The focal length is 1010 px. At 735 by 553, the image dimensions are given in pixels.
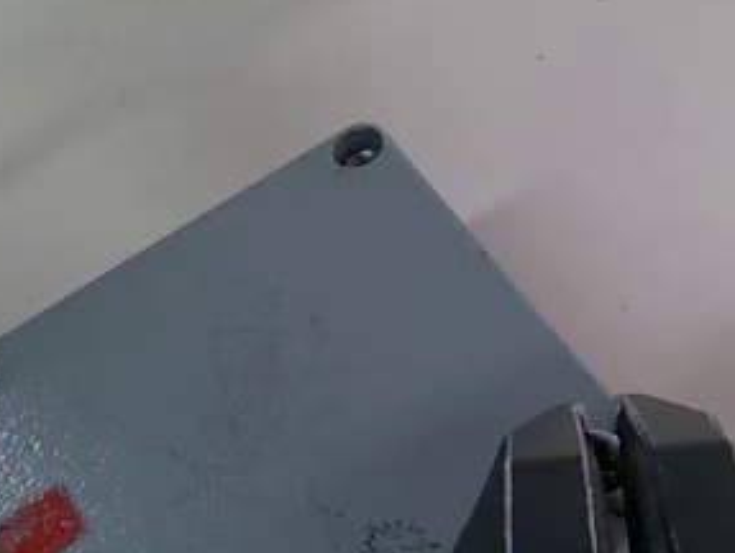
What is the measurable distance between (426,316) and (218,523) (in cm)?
3.4

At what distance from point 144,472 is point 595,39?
0.15 metres

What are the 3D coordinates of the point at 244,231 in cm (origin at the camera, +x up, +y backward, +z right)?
(0.6, -14.0, -1.6)

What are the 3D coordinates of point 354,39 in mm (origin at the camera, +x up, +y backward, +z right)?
(54, -243, -2)

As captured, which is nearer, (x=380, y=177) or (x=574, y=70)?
(x=380, y=177)

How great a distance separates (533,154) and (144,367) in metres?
0.10

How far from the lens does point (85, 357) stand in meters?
0.14

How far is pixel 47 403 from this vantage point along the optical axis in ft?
0.44

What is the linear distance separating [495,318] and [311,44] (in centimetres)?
14.4

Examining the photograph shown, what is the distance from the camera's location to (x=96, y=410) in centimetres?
12.9

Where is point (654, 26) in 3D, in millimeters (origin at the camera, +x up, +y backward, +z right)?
(54, -218, 62)

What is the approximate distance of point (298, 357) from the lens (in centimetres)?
12.3

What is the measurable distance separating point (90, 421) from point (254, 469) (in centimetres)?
2.5

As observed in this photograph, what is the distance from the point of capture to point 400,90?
229 millimetres

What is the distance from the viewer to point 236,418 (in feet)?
0.39

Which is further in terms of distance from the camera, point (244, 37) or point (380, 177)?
point (244, 37)

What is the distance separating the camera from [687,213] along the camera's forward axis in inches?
7.25

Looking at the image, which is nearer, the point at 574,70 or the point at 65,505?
the point at 65,505

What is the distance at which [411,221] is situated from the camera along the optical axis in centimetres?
13.2

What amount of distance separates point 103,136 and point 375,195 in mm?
131

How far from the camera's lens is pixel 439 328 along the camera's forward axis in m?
0.12
